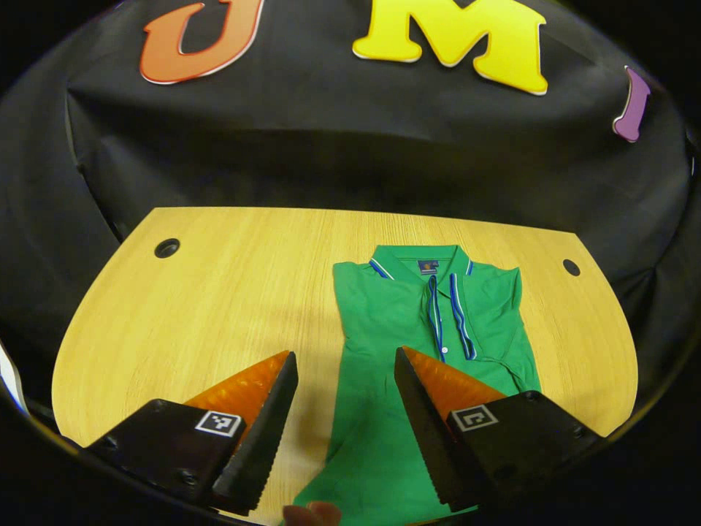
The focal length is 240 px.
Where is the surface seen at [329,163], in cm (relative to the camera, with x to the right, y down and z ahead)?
(-3.3, -17.5, 33.0)

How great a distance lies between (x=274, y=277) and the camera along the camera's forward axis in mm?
333

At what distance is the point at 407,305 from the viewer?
0.307 m

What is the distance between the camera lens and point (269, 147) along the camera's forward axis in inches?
11.97

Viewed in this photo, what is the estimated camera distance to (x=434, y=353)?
25.5cm

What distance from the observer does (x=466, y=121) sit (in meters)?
0.253

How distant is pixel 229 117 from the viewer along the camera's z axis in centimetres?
25.0

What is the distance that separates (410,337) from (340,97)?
0.374m

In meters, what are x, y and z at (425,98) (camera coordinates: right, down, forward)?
(0.101, -0.258, 0.234)

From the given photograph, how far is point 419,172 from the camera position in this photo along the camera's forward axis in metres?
0.338

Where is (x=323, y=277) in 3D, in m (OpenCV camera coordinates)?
(-0.040, 0.023, 0.337)

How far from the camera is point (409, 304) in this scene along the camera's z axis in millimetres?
308

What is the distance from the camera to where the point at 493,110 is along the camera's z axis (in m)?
0.228
